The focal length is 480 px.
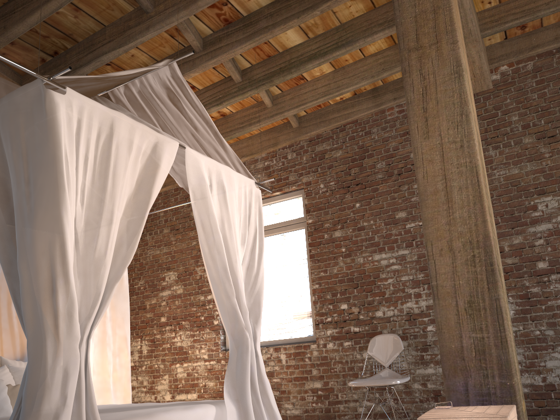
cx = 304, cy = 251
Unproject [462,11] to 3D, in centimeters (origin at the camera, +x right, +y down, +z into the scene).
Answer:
(116, -177, 354)

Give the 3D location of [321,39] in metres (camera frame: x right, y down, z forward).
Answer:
(0.15, -1.91, 4.34)

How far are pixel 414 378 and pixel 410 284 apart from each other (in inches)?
36.3

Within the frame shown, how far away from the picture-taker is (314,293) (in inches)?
211

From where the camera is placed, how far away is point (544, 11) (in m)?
4.04

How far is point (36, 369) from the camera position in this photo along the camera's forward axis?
2029mm

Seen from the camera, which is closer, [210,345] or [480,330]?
[480,330]

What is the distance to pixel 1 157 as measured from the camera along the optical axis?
237cm

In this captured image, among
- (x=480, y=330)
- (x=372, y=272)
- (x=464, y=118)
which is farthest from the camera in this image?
(x=372, y=272)

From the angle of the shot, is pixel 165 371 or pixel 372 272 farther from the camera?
pixel 165 371

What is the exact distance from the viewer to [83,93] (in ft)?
9.99

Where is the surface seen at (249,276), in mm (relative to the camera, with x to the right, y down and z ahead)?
(-393, 183, 3493)

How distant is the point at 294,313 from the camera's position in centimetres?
555

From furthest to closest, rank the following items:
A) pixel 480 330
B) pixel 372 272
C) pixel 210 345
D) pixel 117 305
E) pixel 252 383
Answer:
1. pixel 210 345
2. pixel 372 272
3. pixel 117 305
4. pixel 252 383
5. pixel 480 330

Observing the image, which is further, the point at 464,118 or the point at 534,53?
the point at 534,53

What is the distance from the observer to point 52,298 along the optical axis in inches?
82.2

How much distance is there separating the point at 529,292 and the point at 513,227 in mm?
618

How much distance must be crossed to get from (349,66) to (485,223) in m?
3.27

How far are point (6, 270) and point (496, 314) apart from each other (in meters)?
2.20

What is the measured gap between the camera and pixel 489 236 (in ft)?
6.81

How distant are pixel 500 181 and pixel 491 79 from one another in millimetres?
1057

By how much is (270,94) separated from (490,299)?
151 inches

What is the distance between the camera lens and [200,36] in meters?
4.17
